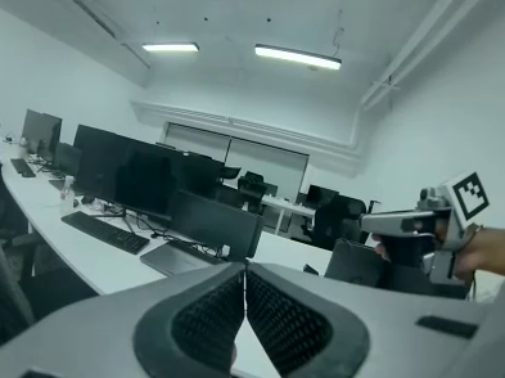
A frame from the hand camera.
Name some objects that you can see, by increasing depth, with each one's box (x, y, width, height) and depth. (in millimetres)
1. silver laptop: [140, 243, 82, 33]; 746 mm
2. black keyboard: [62, 212, 88, 43]; 776 mm
3. clear plastic bottle: [60, 176, 15, 40]; 781 mm
4. black computer monitor: [75, 126, 146, 96]; 941 mm
5. black computer monitor: [171, 192, 92, 70]; 999 mm
6. black office chair: [292, 195, 74, 56]; 1582 mm
7. black office chair: [218, 166, 24, 17]; 1949 mm
8. fluorescent ceiling light: [256, 45, 86, 26]; 2233 mm
9. black office chair: [238, 172, 29, 43]; 3191 mm
10. black computer monitor: [305, 185, 33, 25]; 3481 mm

